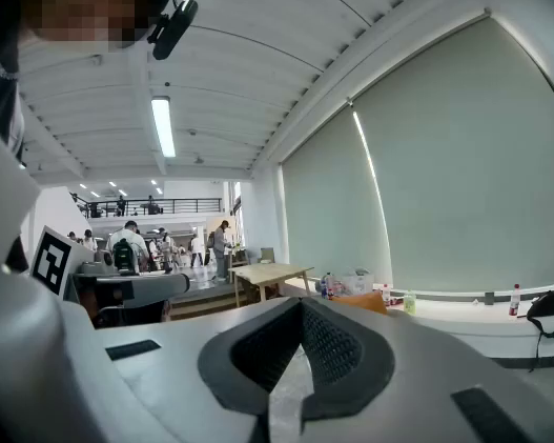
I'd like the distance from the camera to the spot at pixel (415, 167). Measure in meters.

0.95 m

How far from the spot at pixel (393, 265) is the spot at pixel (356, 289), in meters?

0.48 m

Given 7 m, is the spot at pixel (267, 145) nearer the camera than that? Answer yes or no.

Yes

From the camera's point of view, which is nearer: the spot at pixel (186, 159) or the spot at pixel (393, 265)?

The spot at pixel (393, 265)

